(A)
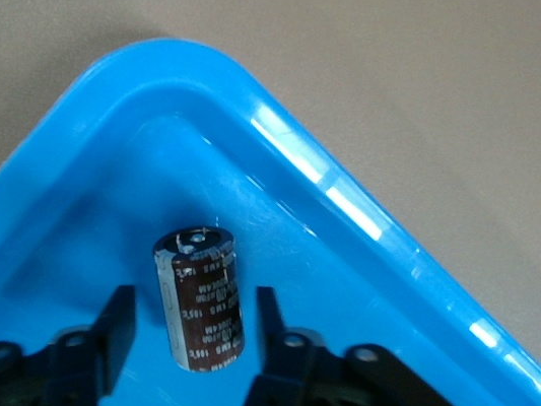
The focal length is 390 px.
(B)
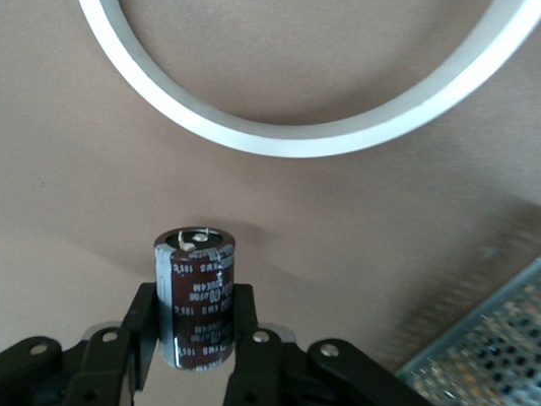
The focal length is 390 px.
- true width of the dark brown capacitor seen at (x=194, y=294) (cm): 2.8
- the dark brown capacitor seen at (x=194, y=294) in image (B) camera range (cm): 14.0
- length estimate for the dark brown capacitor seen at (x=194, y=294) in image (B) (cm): 5.3
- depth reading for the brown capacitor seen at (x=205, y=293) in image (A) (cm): 13.6
